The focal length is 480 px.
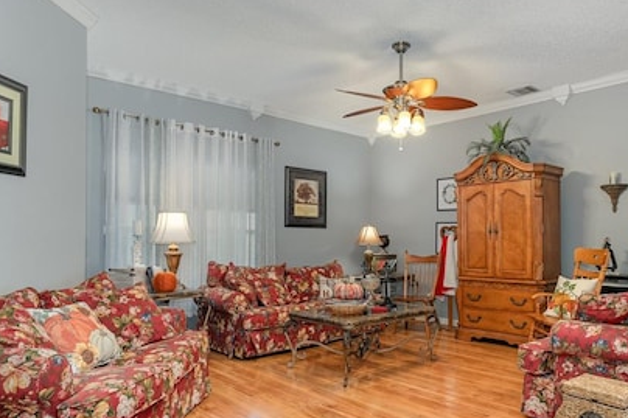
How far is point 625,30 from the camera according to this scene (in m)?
3.69

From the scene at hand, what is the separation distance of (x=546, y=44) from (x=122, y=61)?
3.86 meters

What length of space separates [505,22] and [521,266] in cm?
243

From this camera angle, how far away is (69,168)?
3.66 meters

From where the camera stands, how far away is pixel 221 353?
4.85 meters

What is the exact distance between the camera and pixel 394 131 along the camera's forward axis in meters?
3.77

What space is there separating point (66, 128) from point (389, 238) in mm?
4493

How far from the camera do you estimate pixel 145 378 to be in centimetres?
254

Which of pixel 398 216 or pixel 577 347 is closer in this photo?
pixel 577 347

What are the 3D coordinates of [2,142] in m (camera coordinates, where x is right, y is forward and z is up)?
(-1.83, 3.05, 0.39)

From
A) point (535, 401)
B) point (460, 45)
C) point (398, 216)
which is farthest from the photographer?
point (398, 216)

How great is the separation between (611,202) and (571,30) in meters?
1.96

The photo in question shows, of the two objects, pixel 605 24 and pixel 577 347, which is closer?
pixel 577 347

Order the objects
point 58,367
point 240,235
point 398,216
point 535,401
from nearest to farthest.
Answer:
1. point 58,367
2. point 535,401
3. point 240,235
4. point 398,216

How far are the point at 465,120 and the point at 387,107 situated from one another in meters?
2.66

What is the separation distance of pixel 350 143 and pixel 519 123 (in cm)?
245

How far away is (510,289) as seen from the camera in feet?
15.9

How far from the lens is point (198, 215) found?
211 inches

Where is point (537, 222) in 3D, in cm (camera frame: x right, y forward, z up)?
(231, 471, -14)

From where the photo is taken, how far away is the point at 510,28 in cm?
372

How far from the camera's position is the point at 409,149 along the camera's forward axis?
6.80m

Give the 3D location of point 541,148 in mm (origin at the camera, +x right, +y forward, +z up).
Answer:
(2644, 5325, 700)

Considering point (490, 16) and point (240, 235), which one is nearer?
point (490, 16)
